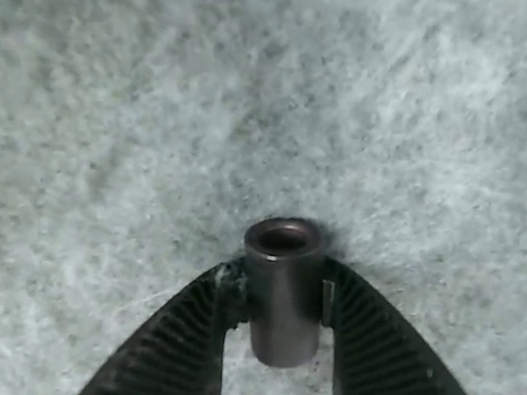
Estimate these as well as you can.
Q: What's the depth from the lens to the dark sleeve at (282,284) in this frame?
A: 0.103 m
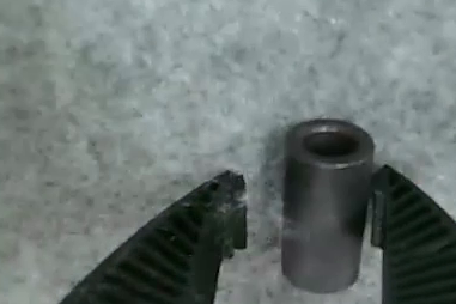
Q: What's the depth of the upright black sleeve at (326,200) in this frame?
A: 0.106 m
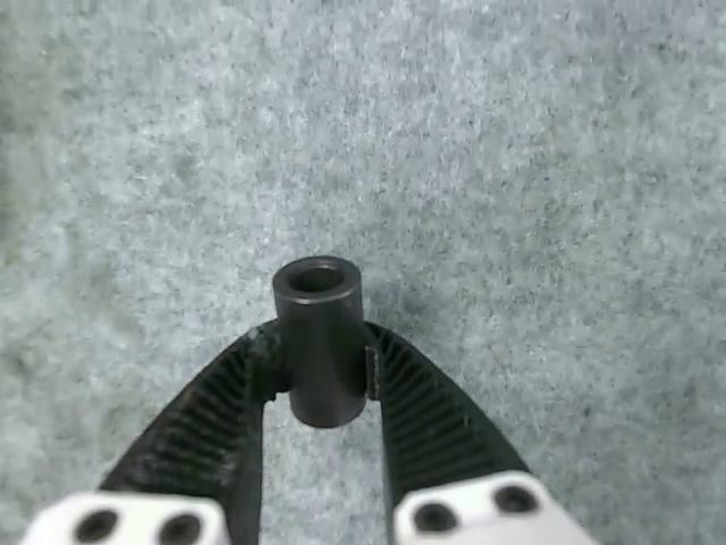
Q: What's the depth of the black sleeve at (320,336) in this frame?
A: 0.110 m
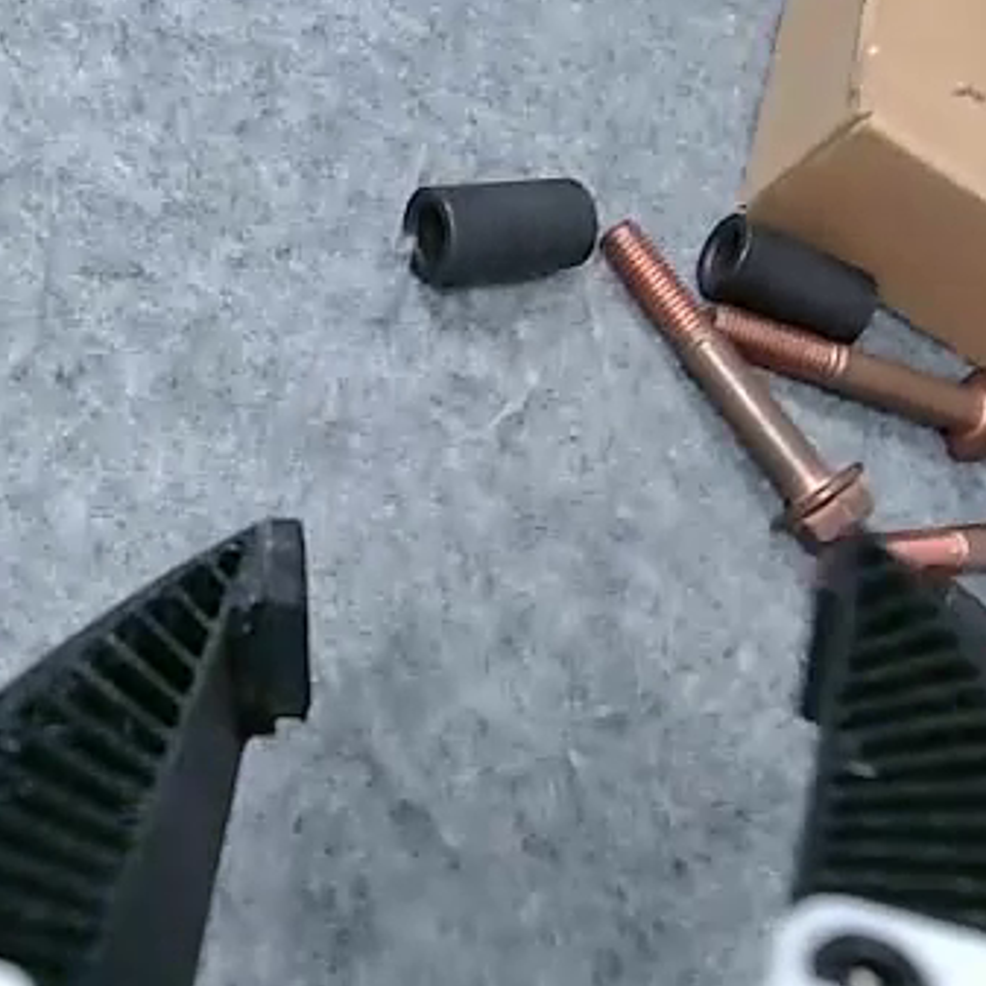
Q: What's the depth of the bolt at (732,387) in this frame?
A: 0.266 m
